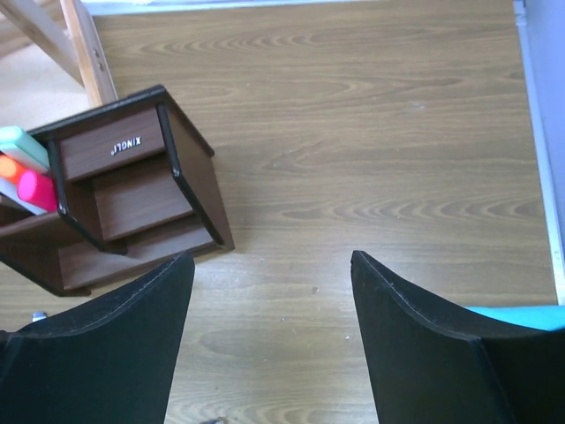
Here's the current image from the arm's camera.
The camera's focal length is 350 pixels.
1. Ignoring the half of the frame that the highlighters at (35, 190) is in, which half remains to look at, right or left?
right
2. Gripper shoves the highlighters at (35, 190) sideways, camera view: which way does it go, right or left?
left
